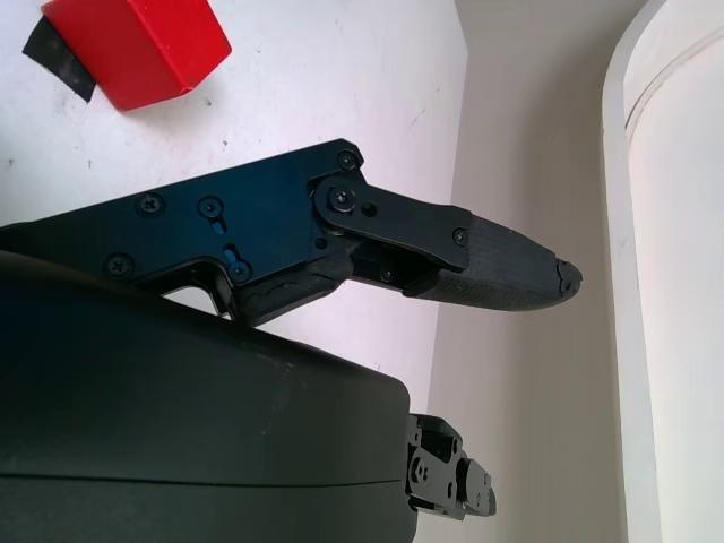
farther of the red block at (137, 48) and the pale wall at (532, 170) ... pale wall
